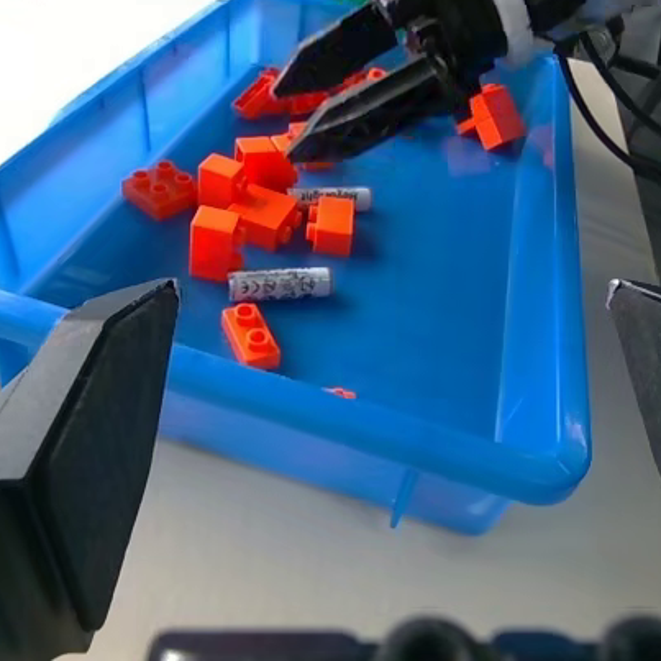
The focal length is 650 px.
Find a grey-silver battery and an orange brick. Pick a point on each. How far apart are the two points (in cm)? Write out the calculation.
Grey-silver battery: pixel (300, 282), depth ≈ 28.5 cm
Orange brick: pixel (253, 345), depth ≈ 25.3 cm
Gap across the image ≈ 2.9 cm
Depth gap = 28.5 - 25.3 = 3.2 cm
Straight-line distance = √(gap across the image² + depth gap²) = √(2.9² + 3.2²) = 4.3 cm
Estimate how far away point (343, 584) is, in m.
0.204
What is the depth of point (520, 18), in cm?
28.4
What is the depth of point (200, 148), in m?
0.376
